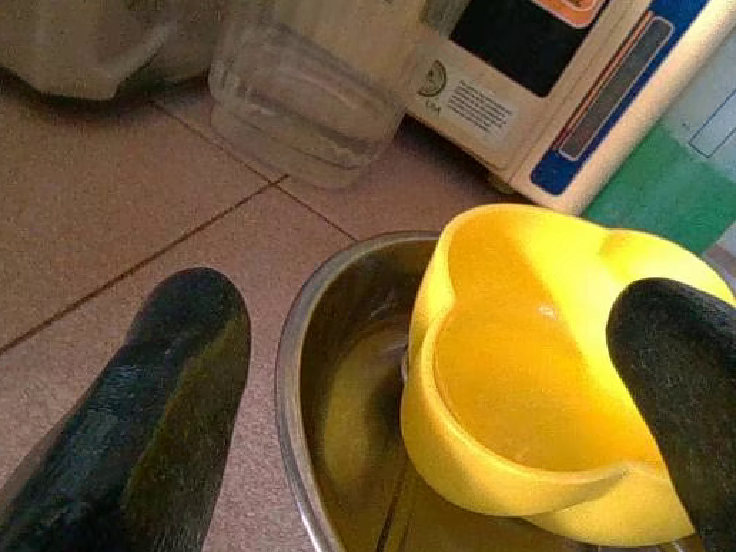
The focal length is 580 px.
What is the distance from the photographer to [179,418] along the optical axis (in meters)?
0.070

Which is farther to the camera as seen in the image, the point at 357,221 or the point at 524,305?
the point at 357,221

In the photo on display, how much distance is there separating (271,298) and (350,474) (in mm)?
71

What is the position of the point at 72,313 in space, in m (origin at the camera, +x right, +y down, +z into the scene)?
(-0.083, 0.010, 0.166)

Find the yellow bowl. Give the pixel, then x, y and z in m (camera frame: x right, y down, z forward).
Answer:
[535,360], at (0.053, 0.027, 0.180)

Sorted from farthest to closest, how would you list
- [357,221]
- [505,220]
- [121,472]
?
[357,221] → [505,220] → [121,472]

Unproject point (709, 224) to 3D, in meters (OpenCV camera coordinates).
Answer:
(0.160, -0.024, 0.260)

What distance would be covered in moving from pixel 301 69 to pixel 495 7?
0.092 m

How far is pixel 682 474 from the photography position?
82mm

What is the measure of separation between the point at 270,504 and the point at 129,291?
78 millimetres

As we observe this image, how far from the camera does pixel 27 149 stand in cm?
20.3

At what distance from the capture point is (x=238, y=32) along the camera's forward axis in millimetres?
243

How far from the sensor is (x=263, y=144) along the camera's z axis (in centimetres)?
25.4

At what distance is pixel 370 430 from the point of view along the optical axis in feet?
0.551

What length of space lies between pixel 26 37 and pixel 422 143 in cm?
18.9

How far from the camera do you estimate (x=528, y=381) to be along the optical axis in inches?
6.87

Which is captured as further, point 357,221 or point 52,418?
point 357,221

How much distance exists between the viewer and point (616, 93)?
0.252 meters
